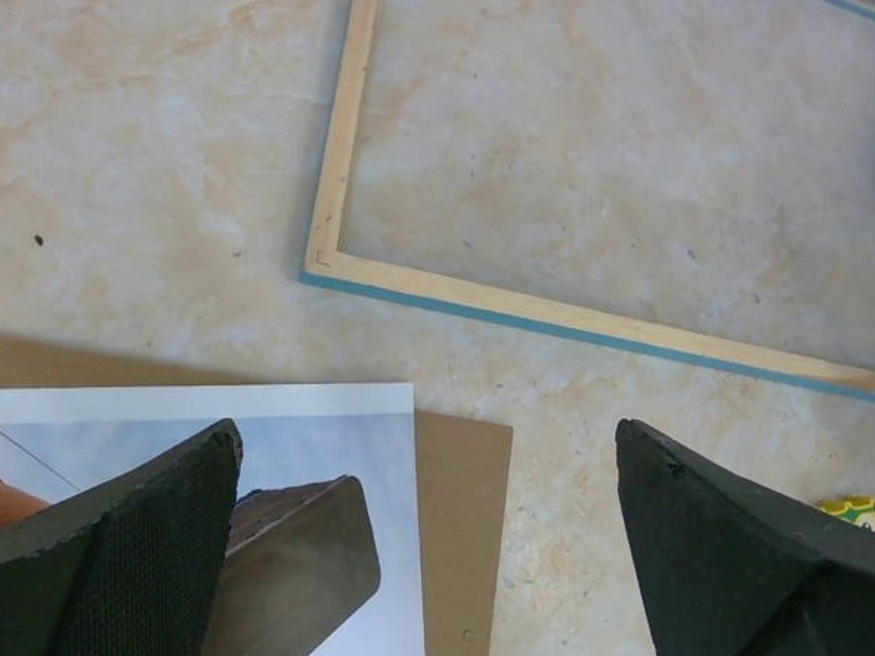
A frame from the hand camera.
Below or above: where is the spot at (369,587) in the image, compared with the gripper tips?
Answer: The spot at (369,587) appears below the gripper tips in the image.
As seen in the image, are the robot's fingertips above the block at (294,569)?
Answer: Yes.
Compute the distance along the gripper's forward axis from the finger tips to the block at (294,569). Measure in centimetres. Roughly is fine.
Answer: Roughly 4 cm ahead of the tips.
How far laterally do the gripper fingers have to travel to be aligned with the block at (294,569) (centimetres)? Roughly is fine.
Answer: Just about 7 cm left.
